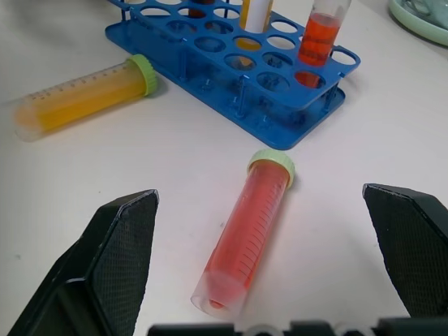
Prompt: Quick one: is the yellow test tube at [41, 113] under 1.7 inches wide?
Response: Yes

Prompt: The yellow test tube at [41, 113], length end to end, in inches? A rough figure will do. Say it as you would aloud.
Response: Four inches

Prompt: Tell me how far into the scene the yellow test tube at [41, 113] sits, measured from the camera. Measure in inches. A rough figure will do. Say it as you would aloud.
Response: Nine inches

Prompt: distance the yellow test tube at [41, 113] and the green cap at [140, 61]
Measure in inches. A rough figure will do. Say it as you would aloud.
Response: Four inches

